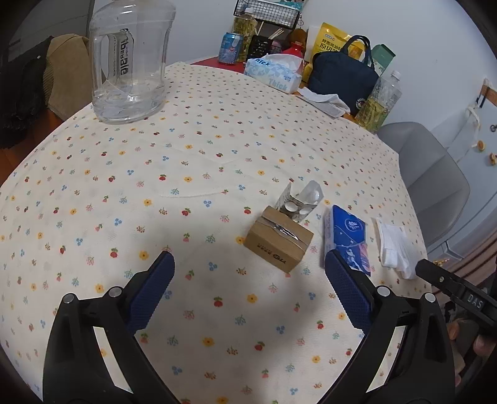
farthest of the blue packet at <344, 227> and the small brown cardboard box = The blue packet
